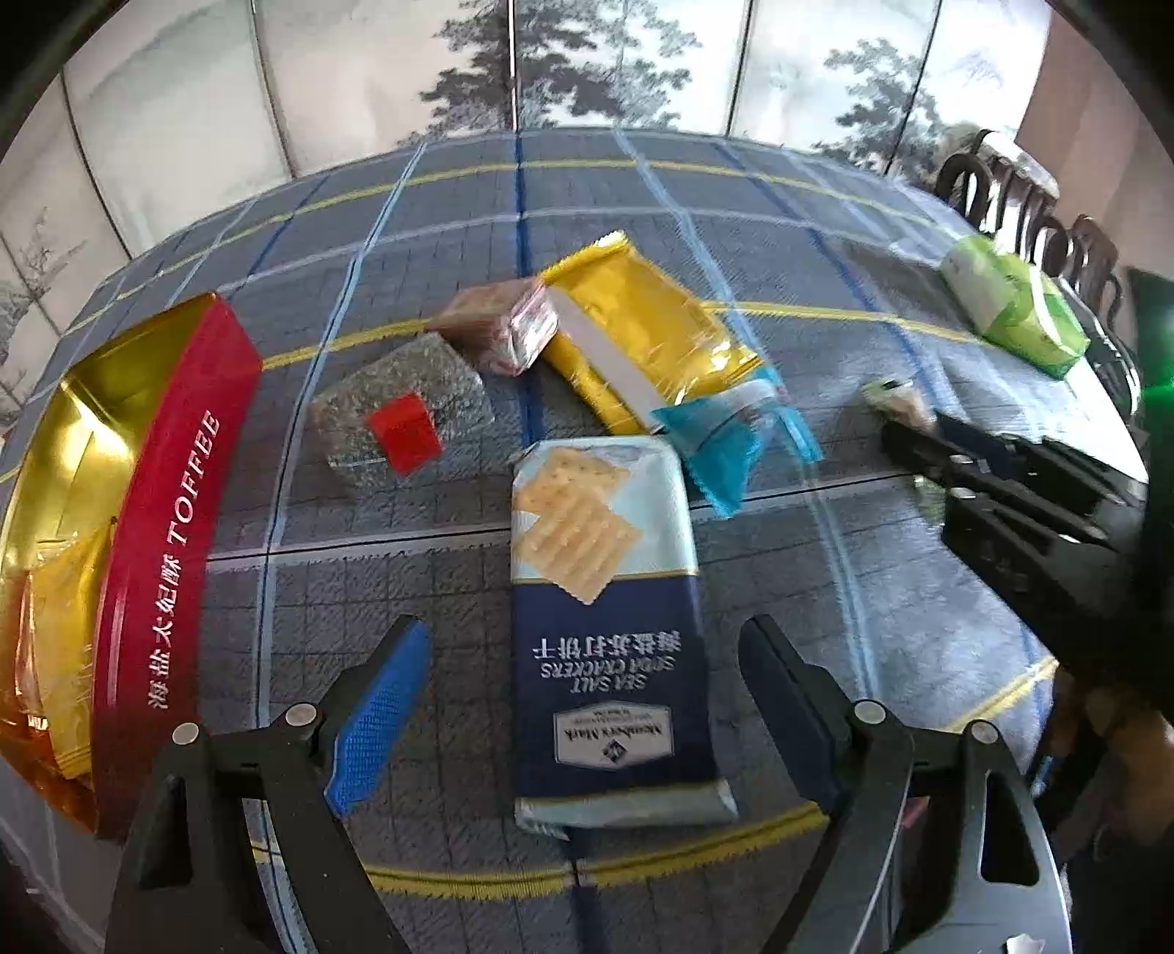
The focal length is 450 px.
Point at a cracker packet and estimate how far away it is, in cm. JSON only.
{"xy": [613, 746], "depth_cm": 9.9}
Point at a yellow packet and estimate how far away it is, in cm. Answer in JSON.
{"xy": [654, 323], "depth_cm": 16.9}
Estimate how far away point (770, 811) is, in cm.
10.2
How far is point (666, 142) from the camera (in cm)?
34.6
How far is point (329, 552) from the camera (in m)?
0.138
